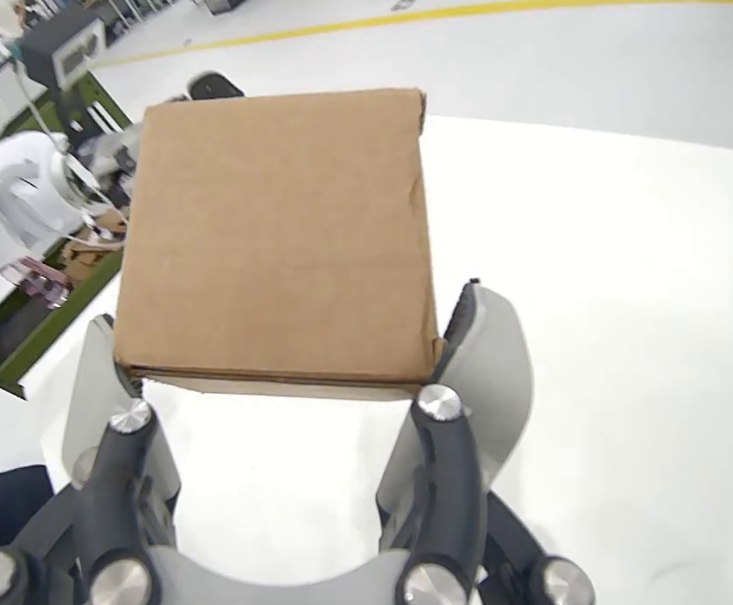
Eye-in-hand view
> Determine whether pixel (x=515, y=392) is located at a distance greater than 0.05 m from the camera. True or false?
true
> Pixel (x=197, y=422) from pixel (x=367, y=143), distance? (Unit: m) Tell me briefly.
My estimate is 0.347 m.
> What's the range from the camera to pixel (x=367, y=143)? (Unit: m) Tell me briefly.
0.112 m from the camera.
